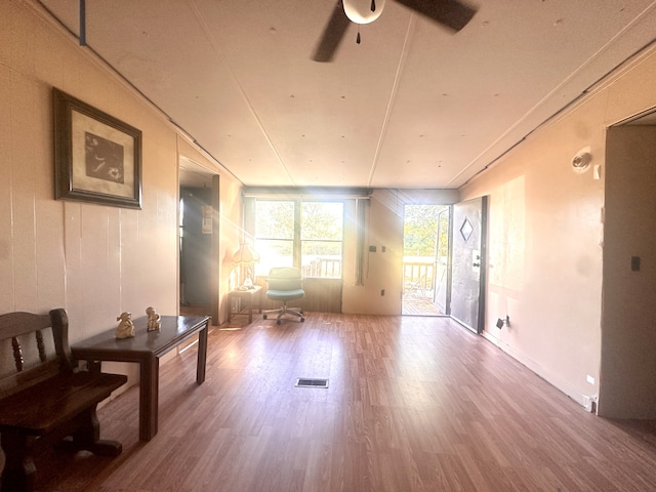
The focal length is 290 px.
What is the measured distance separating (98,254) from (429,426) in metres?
2.72

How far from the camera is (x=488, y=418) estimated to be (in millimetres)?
2129

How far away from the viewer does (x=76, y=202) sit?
1.92 metres

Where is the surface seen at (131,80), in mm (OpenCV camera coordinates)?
(-1493, -1259, 2170)

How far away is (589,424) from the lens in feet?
6.83

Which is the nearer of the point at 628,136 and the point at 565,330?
the point at 628,136

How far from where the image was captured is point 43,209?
1.71 meters

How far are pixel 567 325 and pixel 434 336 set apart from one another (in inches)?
70.4

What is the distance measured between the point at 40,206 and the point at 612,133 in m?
3.91

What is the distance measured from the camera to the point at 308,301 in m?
5.54

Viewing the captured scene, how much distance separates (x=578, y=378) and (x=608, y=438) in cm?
53

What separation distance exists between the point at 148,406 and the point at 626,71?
384 centimetres

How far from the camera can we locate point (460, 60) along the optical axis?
1814 millimetres

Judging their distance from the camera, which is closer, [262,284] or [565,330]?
[565,330]

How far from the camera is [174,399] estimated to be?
234cm

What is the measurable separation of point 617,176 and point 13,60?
395 cm

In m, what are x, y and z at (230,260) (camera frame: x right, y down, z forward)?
(-1.62, 0.25, 4.71)

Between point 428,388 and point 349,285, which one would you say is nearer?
point 428,388

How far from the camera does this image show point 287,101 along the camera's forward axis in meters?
2.37

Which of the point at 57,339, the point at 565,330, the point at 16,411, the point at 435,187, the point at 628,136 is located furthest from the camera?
the point at 435,187

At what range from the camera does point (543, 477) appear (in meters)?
1.60

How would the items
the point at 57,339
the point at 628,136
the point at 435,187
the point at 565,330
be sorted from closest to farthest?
the point at 57,339
the point at 628,136
the point at 565,330
the point at 435,187

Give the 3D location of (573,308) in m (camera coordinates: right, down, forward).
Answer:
(2.11, 0.53, 2.46)
